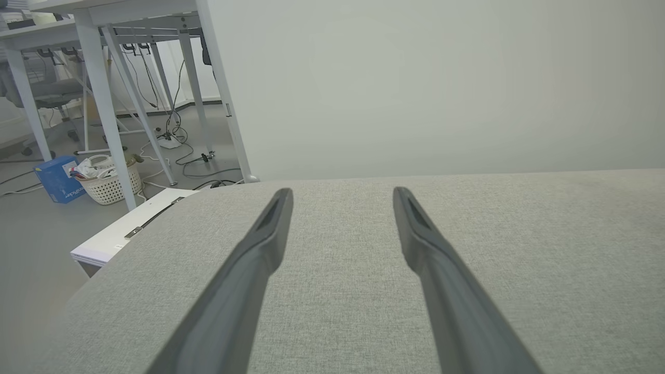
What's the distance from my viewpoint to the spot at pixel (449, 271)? About 0.068 meters.
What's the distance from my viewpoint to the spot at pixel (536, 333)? About 0.189 meters.
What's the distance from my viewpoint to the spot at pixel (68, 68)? About 1.917 meters.
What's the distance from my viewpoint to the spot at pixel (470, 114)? About 0.578 meters.
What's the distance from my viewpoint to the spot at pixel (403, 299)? About 0.226 meters.
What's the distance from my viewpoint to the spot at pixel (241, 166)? About 0.739 meters.
